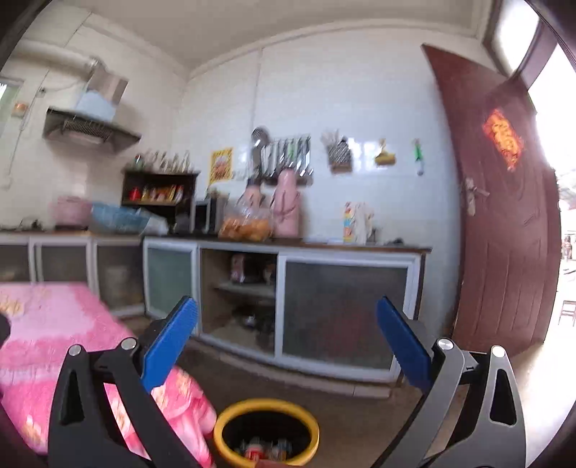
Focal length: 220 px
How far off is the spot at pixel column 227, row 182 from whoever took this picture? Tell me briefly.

Measured from the camera, the spot at pixel column 227, row 182 is 183.7 centimeters away.

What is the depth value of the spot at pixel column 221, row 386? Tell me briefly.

Measured from the camera, the spot at pixel column 221, row 386 is 88.7 centimeters away.

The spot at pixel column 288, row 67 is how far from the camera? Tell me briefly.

Measured from the camera, the spot at pixel column 288, row 67 is 165.6 centimeters away.

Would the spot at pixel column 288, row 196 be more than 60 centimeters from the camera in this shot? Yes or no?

yes

